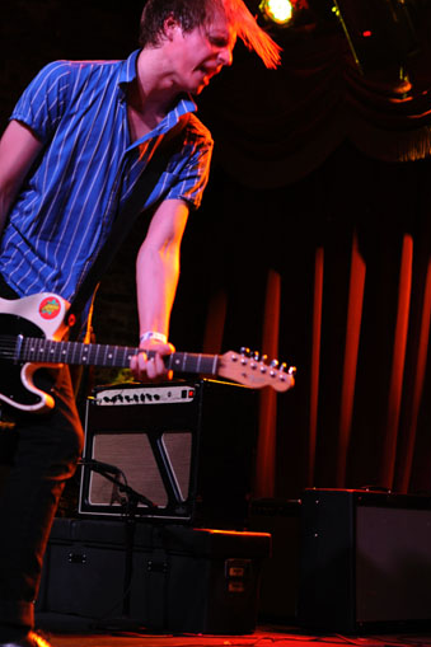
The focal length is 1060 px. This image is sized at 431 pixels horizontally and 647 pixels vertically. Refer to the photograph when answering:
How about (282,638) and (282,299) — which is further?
(282,299)

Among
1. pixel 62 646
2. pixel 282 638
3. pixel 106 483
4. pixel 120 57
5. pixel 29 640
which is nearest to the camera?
pixel 29 640

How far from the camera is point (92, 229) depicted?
8.95ft

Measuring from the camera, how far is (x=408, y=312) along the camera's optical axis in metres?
6.27

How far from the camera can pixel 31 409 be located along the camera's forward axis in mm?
2476

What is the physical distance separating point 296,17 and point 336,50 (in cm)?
40

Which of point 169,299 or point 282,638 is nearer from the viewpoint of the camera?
point 169,299

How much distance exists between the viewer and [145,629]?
4.40 meters

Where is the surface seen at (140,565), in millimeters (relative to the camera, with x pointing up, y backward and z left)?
(-1058, -4629, 329)

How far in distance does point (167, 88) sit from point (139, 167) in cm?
22

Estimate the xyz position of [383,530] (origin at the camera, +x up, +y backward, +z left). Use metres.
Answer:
(-0.94, -4.82, -0.76)

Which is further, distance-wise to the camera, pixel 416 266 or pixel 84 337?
pixel 416 266

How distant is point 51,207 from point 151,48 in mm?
513

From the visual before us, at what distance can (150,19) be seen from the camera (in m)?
2.81

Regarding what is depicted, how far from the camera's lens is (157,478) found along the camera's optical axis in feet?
16.1

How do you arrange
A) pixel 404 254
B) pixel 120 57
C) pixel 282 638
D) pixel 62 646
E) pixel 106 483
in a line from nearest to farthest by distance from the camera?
pixel 62 646, pixel 282 638, pixel 106 483, pixel 404 254, pixel 120 57

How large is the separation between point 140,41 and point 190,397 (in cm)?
220

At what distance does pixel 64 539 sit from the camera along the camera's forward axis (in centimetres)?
499

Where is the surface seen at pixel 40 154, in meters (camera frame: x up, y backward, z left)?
(0.43, -2.70, 0.45)

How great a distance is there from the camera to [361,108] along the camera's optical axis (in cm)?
610

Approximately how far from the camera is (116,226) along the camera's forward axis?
2.82 meters

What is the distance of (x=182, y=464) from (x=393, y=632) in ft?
3.99

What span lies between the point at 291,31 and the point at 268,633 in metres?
3.67
